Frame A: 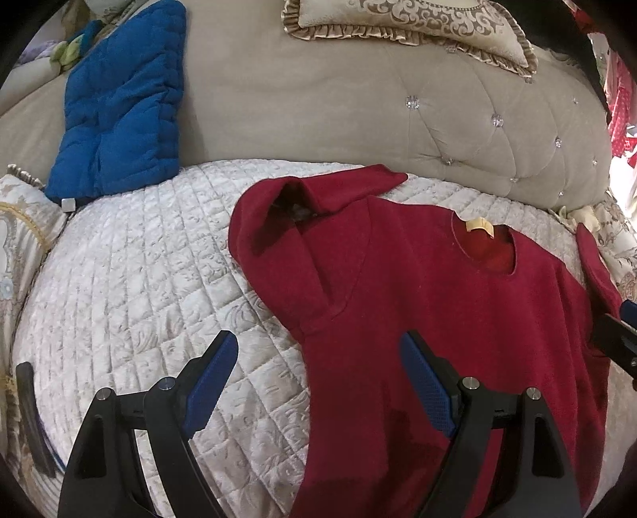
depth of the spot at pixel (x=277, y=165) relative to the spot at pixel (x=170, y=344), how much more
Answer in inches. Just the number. 9.1
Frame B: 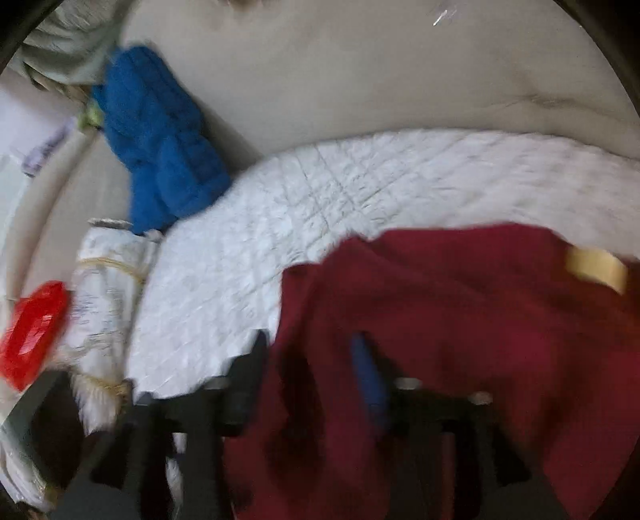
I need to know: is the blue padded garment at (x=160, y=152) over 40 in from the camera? No.
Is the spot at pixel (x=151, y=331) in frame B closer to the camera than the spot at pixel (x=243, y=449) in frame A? No.
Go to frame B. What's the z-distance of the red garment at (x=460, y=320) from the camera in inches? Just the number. 4.1
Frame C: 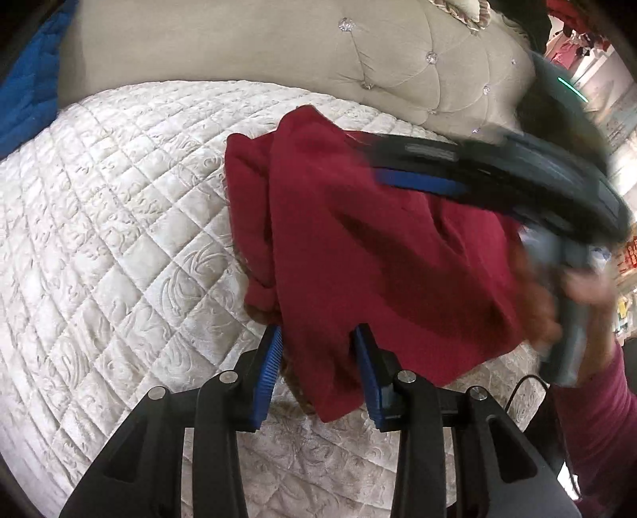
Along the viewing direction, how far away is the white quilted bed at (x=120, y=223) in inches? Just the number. 5.4
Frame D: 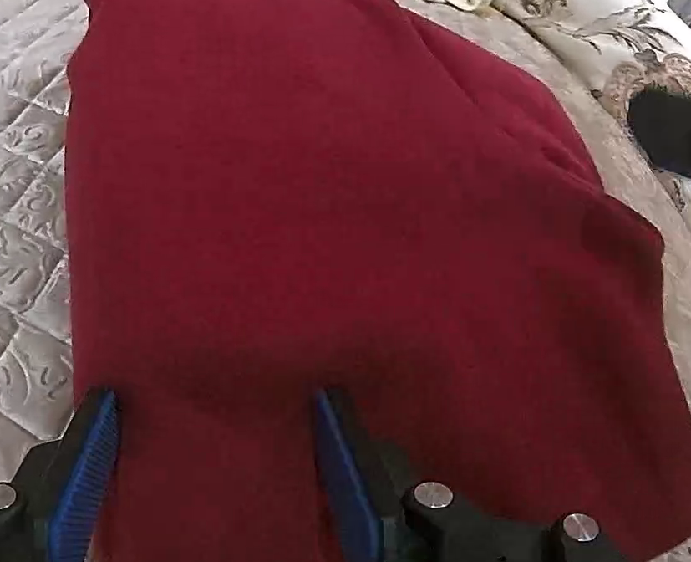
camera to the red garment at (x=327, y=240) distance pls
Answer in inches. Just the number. 5.6
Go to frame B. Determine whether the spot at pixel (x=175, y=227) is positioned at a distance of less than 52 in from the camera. Yes.
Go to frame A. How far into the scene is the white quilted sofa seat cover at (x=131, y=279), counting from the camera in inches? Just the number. 8.8
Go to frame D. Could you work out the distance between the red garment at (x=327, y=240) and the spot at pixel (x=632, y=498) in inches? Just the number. 5.2
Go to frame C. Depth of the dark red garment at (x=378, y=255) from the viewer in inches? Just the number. 5.9
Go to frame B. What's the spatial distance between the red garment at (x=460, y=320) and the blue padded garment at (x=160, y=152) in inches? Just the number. 22.3
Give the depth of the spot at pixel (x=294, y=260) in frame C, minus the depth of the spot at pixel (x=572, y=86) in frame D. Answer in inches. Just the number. -11.9
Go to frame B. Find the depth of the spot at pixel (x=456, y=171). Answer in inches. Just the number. 6.4
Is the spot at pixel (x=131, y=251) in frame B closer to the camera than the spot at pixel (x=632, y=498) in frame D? No.
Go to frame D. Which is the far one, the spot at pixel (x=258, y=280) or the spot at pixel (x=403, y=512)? spot at pixel (x=258, y=280)
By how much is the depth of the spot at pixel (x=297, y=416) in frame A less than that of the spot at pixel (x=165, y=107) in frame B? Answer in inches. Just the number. 6.9
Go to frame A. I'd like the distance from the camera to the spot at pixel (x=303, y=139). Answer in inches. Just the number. 15.8
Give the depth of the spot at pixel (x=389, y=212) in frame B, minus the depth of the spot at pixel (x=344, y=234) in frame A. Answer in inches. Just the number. -2.2
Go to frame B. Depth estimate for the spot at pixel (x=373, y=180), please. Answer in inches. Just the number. 8.5
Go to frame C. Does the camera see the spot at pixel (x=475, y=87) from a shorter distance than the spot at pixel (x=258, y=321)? No.
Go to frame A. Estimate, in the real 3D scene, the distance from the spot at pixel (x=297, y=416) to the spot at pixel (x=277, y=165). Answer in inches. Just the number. 15.5
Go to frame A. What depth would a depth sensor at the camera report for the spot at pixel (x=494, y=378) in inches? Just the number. 5.5
